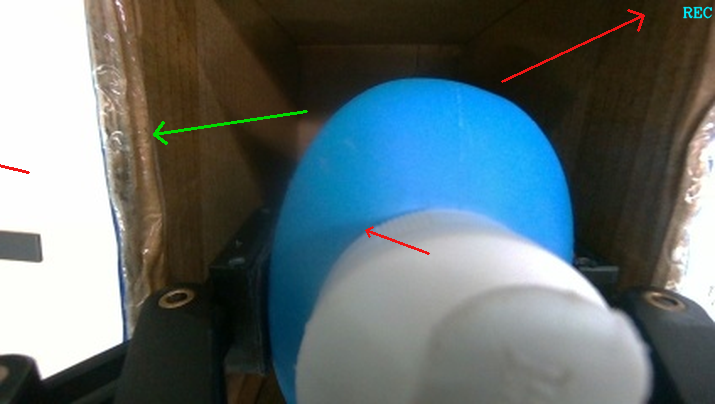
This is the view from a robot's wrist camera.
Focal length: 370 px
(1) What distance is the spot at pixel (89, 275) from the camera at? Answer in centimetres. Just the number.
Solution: 25.9
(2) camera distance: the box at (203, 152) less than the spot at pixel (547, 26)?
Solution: yes
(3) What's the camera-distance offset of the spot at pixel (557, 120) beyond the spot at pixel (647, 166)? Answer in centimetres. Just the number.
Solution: 3.1
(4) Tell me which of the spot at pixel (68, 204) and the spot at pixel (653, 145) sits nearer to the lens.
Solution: spot at pixel (653, 145)
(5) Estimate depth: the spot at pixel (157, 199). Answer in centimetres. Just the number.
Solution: 6.9
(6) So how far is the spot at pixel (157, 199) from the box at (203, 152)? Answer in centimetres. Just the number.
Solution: 2.2
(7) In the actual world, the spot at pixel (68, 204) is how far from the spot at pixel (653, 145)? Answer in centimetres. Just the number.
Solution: 31.2
